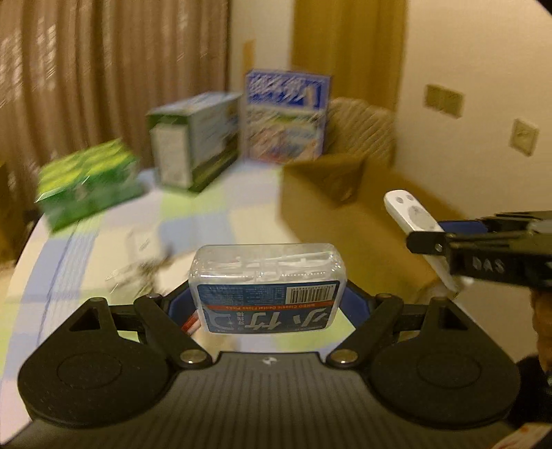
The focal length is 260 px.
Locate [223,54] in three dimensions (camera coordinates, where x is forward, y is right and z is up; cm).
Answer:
(122.8, -25.9, 94.1)

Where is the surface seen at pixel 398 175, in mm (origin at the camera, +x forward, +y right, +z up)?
(456, 254, 86)

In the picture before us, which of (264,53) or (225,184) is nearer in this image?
(225,184)

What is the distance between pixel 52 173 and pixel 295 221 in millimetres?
607

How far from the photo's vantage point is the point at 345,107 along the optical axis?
2.546 ft

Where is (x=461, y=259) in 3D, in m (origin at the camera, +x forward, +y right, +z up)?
(0.127, 0.120, -0.025)

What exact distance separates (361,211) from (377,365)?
0.559 metres

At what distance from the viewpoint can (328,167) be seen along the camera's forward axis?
504 mm

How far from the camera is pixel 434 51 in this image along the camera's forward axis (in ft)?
2.096

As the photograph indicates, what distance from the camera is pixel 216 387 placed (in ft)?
0.161

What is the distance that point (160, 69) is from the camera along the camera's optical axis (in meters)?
1.178

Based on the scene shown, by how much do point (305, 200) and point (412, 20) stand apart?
944mm

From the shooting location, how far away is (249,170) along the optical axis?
2.408ft

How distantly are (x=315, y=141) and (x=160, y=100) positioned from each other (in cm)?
106.7

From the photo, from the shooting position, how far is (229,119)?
67.2 centimetres

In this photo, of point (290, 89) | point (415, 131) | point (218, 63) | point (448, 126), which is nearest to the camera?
point (290, 89)

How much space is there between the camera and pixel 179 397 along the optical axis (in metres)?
0.044

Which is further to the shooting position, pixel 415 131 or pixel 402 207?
pixel 415 131

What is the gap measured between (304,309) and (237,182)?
1.849ft

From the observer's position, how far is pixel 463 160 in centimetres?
67.6

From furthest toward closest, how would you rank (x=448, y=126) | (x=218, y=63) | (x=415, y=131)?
1. (x=218, y=63)
2. (x=415, y=131)
3. (x=448, y=126)

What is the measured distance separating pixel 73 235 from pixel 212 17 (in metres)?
1.381

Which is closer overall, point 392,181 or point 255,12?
point 392,181
